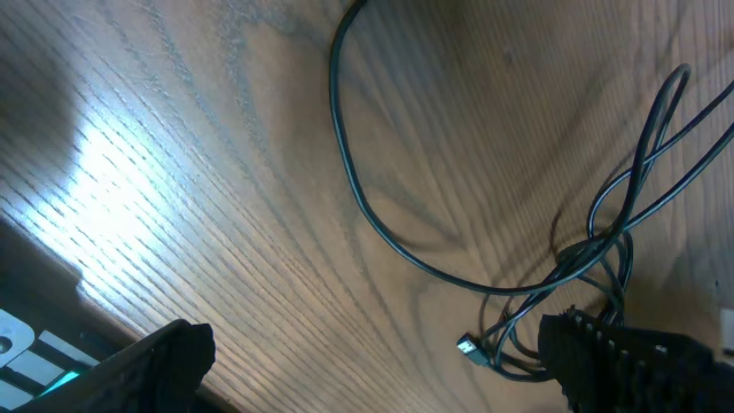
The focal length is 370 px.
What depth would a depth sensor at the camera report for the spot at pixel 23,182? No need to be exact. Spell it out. One hundred seventy-five millimetres
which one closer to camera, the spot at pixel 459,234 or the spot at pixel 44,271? The spot at pixel 44,271
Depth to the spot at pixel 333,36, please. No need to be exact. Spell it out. One hundred ninety-nine millimetres
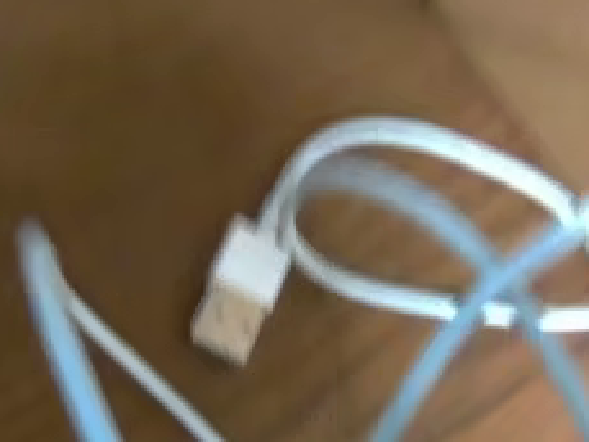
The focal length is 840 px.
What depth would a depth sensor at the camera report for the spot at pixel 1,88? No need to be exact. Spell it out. One hundred sixty-seven millimetres
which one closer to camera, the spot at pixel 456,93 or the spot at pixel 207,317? The spot at pixel 207,317
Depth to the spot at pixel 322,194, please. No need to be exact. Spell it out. One hundred eighty-four millimetres
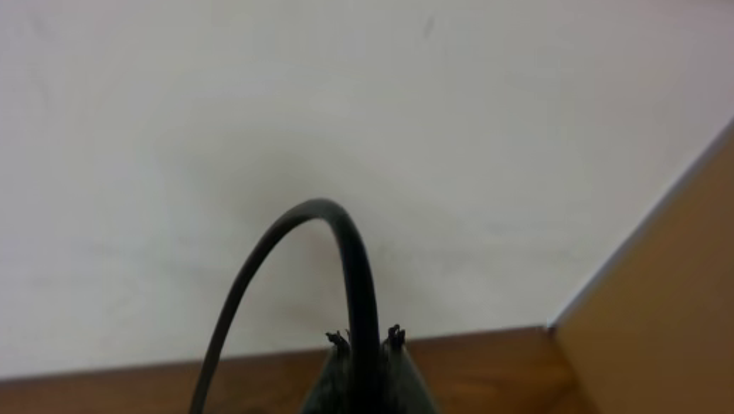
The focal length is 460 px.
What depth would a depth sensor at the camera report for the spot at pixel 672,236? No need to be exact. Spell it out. Three hundred seventy-seven millimetres
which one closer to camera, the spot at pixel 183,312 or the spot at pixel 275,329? The spot at pixel 183,312
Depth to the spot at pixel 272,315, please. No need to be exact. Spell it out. Three hundred seventy-eight millimetres
